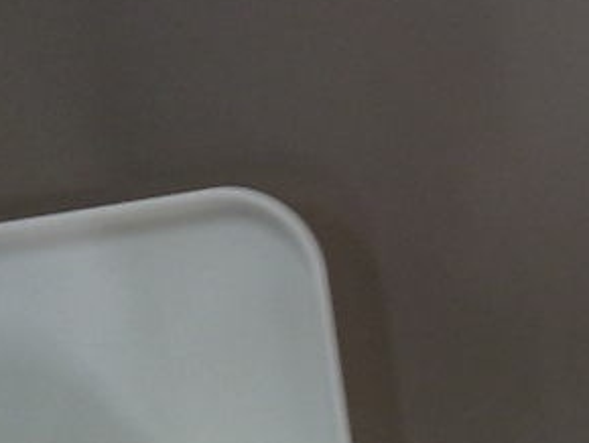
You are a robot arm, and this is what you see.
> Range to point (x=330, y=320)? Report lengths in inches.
12.9 in
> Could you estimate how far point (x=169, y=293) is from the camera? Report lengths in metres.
0.347 m
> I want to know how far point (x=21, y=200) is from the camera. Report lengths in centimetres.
36.0 cm
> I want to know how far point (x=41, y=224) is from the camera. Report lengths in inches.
14.0 in
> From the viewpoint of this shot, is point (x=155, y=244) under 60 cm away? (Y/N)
Y
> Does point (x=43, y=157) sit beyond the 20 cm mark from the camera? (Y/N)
Y
